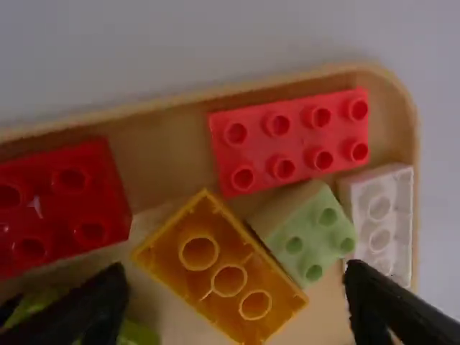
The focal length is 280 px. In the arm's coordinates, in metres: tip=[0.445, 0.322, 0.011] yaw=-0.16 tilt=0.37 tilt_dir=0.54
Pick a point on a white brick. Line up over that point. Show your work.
White brick: at (379, 216)
Spot straight below the gripper: (234, 270)
Offset right in the picture ≈ 0.071 m
Offset up in the picture ≈ 0.008 m
Picture right, in the arm's axes = (cos(yaw), sin(yaw)) = (cos(-0.16), sin(-0.16)) = (0.987, -0.159)
Picture up, in the arm's axes = (-sin(yaw), cos(yaw)) = (0.159, 0.987)
Move = offset right × picture right + offset up × picture up = 0.071 × (0.987, -0.159) + 0.008 × (0.159, 0.987) = (0.071, -0.003) m
Target = tip + move = (0.445, 0.322) + (0.071, -0.003) = (0.516, 0.319) m
Distance to move = √(0.071² + (-0.003)²) = 0.071 m
Lined up to begin with (within 0.02 m)? 0.071 ≥ 0.02, so no
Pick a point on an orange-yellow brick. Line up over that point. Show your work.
Orange-yellow brick: at (222, 270)
Spot straight below the gripper: (234, 270)
Offset right in the picture ≈ -0.003 m
Offset up in the picture ≈ -0.001 m
Picture right, in the arm's axes = (cos(yaw), sin(yaw)) = (cos(-0.16), sin(-0.16)) = (0.987, -0.159)
Picture up, in the arm's axes = (-sin(yaw), cos(yaw)) = (0.159, 0.987)
Move = offset right × picture right + offset up × picture up = -0.003 × (0.987, -0.159) + (-0.001) × (0.159, 0.987) = (-0.003, -0.001) m
Target = tip + move = (0.445, 0.322) + (-0.003, -0.001) = (0.442, 0.321) m
Distance to move = √((-0.003)² + (-0.001)²) = 0.003 m
Lined up to begin with (within 0.02 m)? 0.003 < 0.02, so yes
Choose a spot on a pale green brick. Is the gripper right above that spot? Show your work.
Pale green brick: at (317, 233)
Spot straight below the gripper: (234, 270)
Offset right in the picture ≈ 0.035 m
Offset up in the picture ≈ 0.008 m
Picture right, in the arm's axes = (cos(yaw), sin(yaw)) = (cos(-0.16), sin(-0.16)) = (0.987, -0.159)
Picture up, in the arm's axes = (-sin(yaw), cos(yaw)) = (0.159, 0.987)
Move = offset right × picture right + offset up × picture up = 0.035 × (0.987, -0.159) + 0.008 × (0.159, 0.987) = (0.036, 0.002) m
Target = tip + move = (0.445, 0.322) + (0.036, 0.002) = (0.481, 0.324) m
Distance to move = √(0.036² + 0.002²) = 0.036 m
Lined up (within 0.02 m)? 0.036 ≥ 0.02, so no
